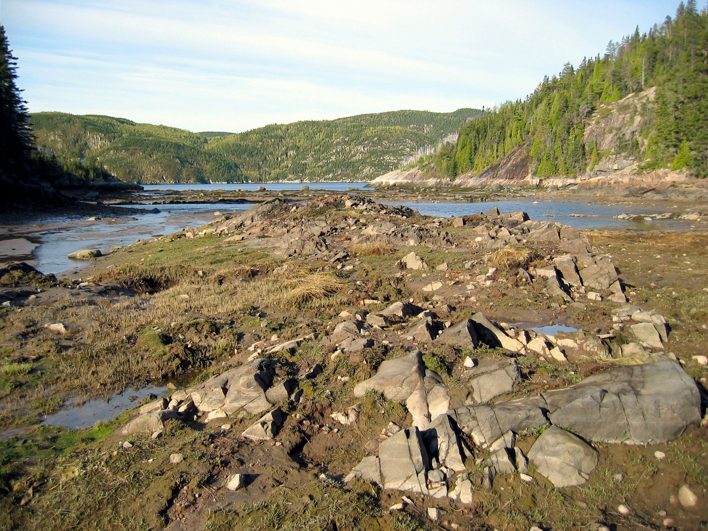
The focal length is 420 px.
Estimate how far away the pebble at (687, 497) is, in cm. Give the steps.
Opposite edges: (687, 485), (687, 507)
Physical size ≈ 25.7 cm
Apparent size = 507 - 485 = 22 px
Distance from the camera = focal length · physical size / apparent size = 420 · 25.7 / 22 = 490.6 cm
